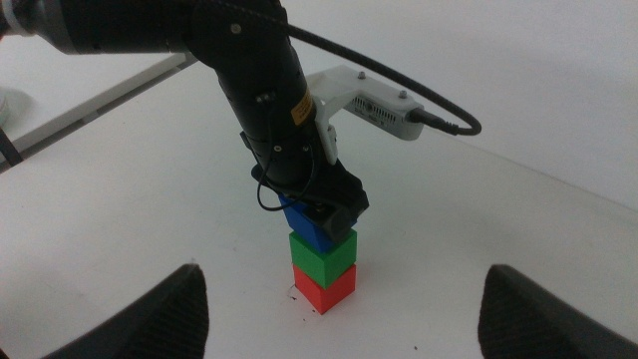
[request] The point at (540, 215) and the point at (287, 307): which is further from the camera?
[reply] point at (540, 215)
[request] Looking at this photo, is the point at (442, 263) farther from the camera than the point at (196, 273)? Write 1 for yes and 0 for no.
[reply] 1
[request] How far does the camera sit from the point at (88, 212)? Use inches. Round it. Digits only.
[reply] 24
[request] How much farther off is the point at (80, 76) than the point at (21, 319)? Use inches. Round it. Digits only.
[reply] 14
